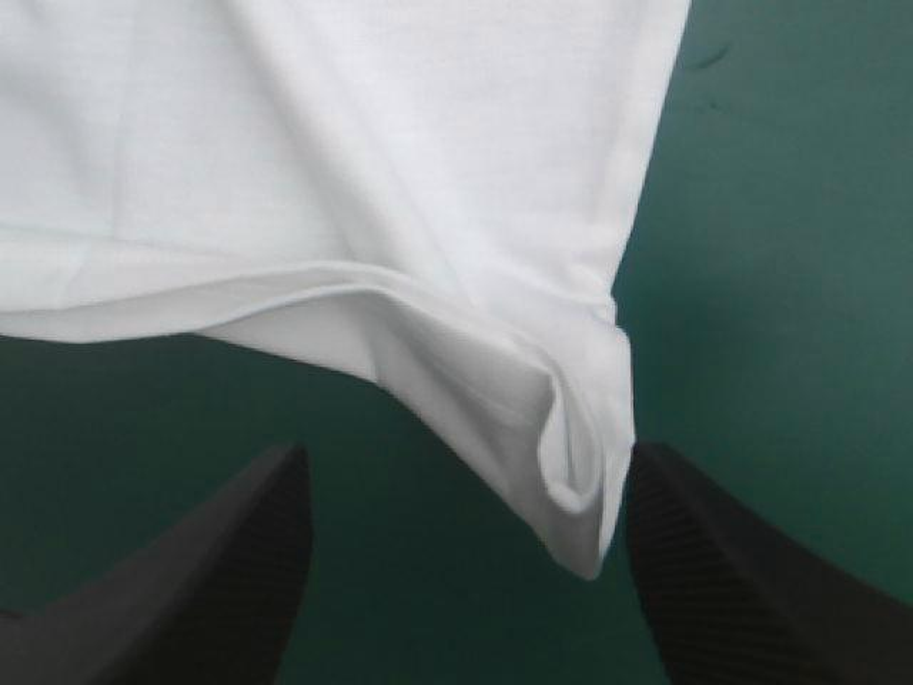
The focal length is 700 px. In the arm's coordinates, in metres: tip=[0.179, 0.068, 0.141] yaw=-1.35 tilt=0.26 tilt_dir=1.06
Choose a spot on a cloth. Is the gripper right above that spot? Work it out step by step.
Cloth: pixel (385, 191)
Where the gripper would land: (499, 406)
Gap right in the picture ≈ -0.030 m
Gap up in the picture ≈ 0.051 m
Picture right, in the arm's axes = (cos(yaw), sin(yaw)) = (cos(-1.35), sin(-1.35)) = (0.219, -0.976)
Picture up, in the arm's axes = (-sin(yaw), cos(yaw)) = (0.976, 0.219)
Move = gap right × picture right + gap up × picture up = -0.030 × (0.219, -0.976) + 0.051 × (0.976, 0.219) = (0.043, 0.040) m
Goal = tip + move = (0.179, 0.068) + (0.043, 0.040) = (0.222, 0.108) m
Distance to move = √(0.043² + 0.040²) = 0.059 m
Lined up (within 0.02 m)? 0.059 ≥ 0.02, so no
